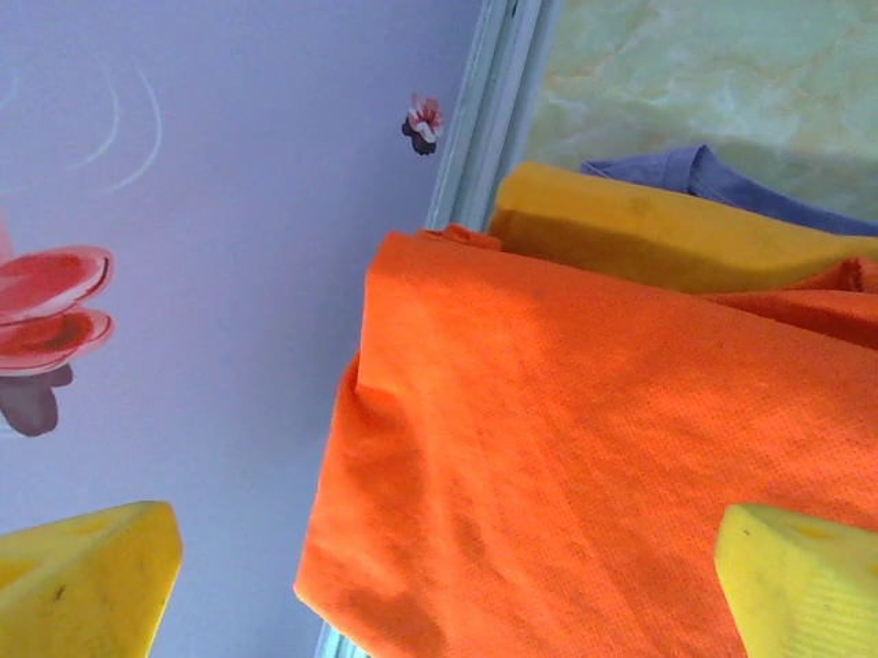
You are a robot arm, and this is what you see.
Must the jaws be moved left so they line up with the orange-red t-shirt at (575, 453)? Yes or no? no
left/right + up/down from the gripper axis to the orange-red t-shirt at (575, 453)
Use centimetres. 4.3 centimetres right / 5.1 centimetres down
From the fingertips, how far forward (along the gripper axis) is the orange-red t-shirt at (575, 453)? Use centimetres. 6.9 centimetres
